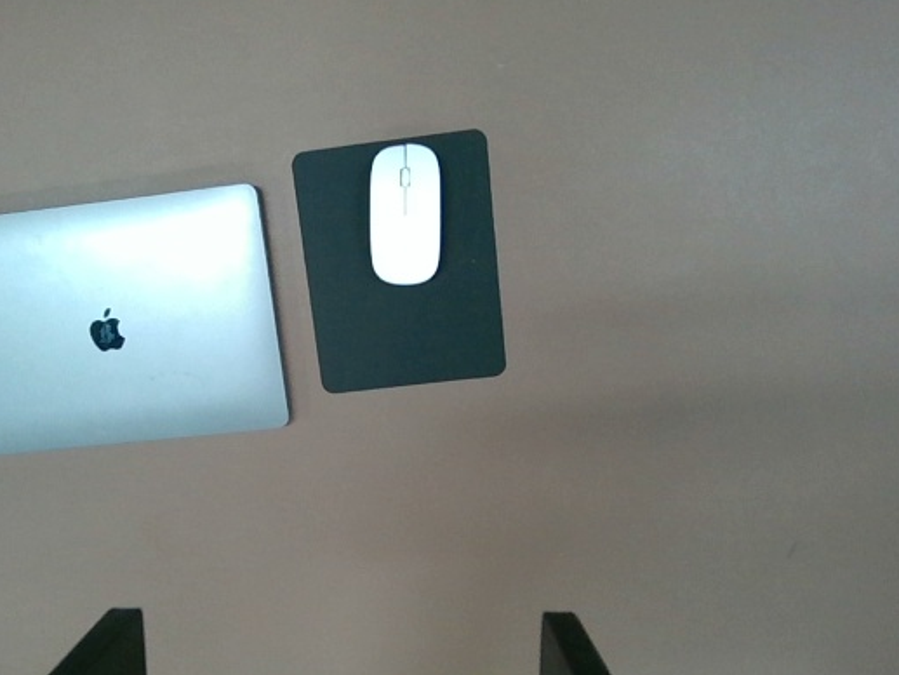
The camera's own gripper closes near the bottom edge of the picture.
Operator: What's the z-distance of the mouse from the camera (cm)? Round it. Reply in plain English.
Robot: Depth: 55 centimetres.
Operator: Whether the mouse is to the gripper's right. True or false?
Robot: true
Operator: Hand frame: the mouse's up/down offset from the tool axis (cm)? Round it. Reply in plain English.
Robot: The mouse is 17 centimetres up.
